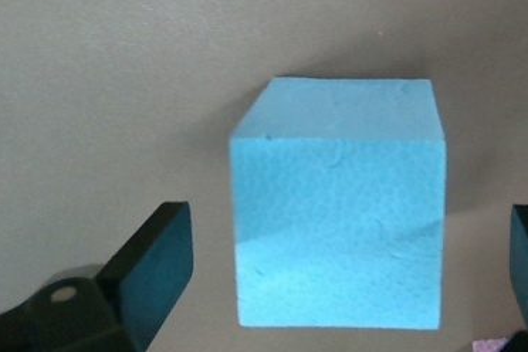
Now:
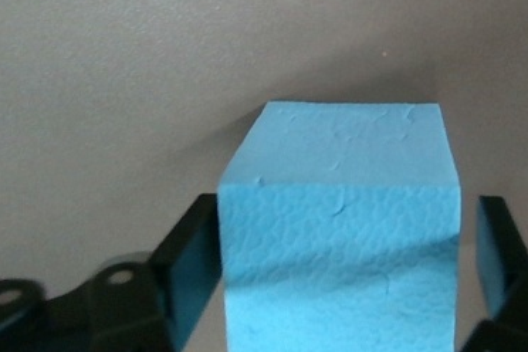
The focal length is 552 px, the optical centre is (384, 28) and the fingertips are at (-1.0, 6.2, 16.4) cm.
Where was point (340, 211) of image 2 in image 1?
[338, 162]
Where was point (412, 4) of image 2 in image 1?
out of view
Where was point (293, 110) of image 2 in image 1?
[296, 83]
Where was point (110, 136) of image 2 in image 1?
[128, 110]
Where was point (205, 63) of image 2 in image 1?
[216, 41]
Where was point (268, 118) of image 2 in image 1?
[274, 90]
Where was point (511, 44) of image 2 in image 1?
[497, 25]
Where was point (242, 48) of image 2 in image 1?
[250, 28]
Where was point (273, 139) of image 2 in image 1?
[278, 105]
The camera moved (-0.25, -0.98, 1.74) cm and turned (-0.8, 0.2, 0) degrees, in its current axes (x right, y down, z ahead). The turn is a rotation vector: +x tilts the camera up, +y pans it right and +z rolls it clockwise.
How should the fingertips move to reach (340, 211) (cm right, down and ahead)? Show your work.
In image 1: (338, 162)
Lens distortion: small
Without the rotation = (338, 162) rotated by (0.8, -0.2, 0) degrees = (336, 154)
Disparity in y = 154 - 211 = -57 px
Pixels from centre = 154 - 28 = 126 px
Depth = (focal length * move down - pixels from centre * move ahead) / disparity = (552 * (-0.98) - 126 * 1.74) / (-57) = (-540.96 - 219.24) / (-57) = -760.2 / (-57) = 13.3 cm
Right of the camera = (x - centre x) * depth / focal length = (340 - 384) * 13.3 / 552 = -1.1 cm
Down from the camera = (y - centre y) * depth / focal length = (211 - 28) * 13.3 / 552 = 4.4 cm
Offset = (right, down, depth) - fingertips = (-1.1, 4.4, 13.3) - (-1.0, 6.2, 16.4) = (-0.1, -1.8, -3.1) cm
Would the fingertips close on that exact spot? no
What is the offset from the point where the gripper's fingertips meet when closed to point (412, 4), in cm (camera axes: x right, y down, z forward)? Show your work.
In image 1: out of view, so can't triangulate
Depth: about 18.3 cm
Right of the camera = (x - centre x) * depth / focal length = (412 - 384) * 18.3 / 552 = 0.9 cm
Down from the camera = (y - centre y) * depth / focal length = (4 - 28) * 18.3 / 552 = -0.8 cm
Offset = (right, down, depth) - fingertips = (0.9, -0.8, 18.3) - (-1.0, 6.2, 16.4) = (1.9, -7.0, 1.9) cm
Would the fingertips close on that exact spot? no
